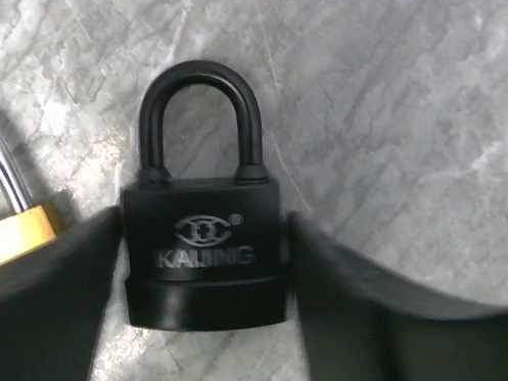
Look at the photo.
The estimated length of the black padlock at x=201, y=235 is 3.5 inches.
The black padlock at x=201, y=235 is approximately 2.0 inches in width.
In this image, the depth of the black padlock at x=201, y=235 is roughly 5.0 inches.
